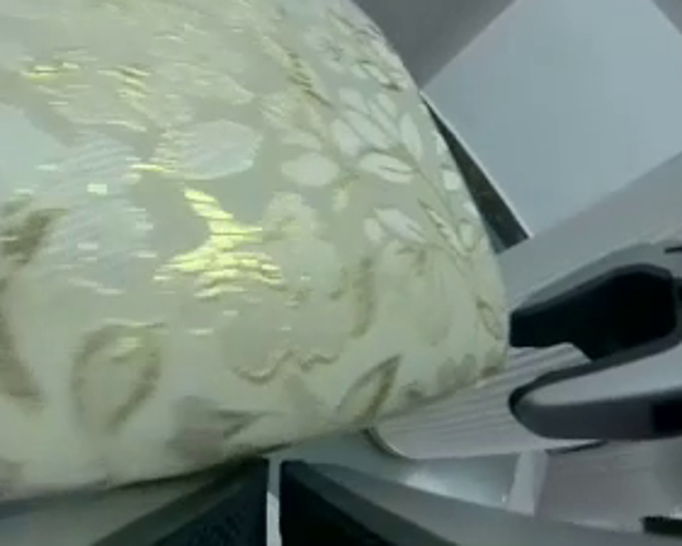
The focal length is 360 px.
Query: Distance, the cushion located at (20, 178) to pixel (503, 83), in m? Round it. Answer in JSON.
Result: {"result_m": 1.24}
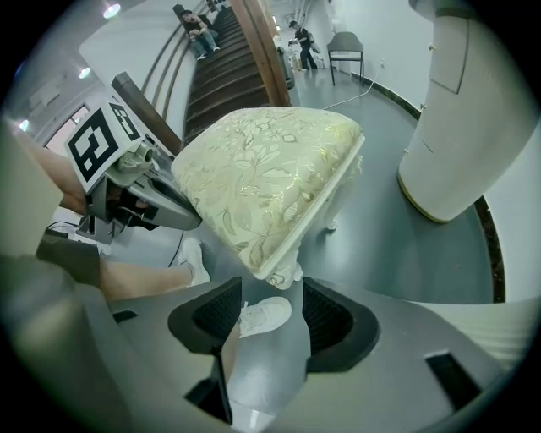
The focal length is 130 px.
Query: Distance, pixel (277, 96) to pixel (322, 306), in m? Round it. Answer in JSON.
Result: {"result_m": 1.20}
